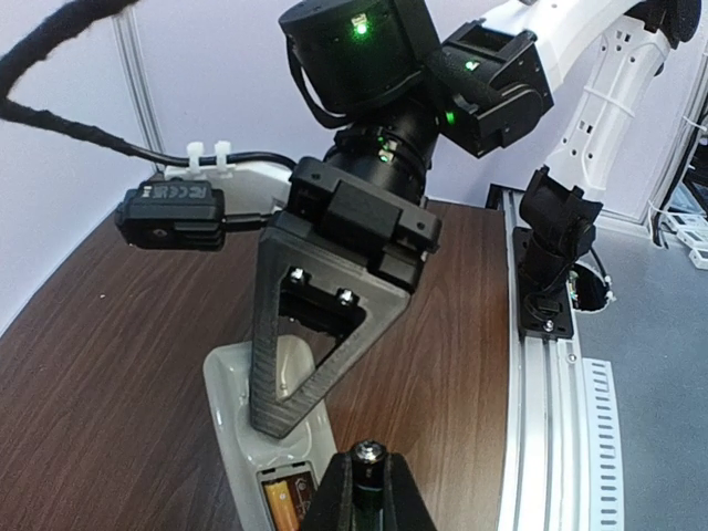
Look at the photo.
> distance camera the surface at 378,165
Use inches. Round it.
7 inches.
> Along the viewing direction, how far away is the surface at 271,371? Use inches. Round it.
5 inches.
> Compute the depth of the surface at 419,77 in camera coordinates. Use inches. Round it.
7 inches.
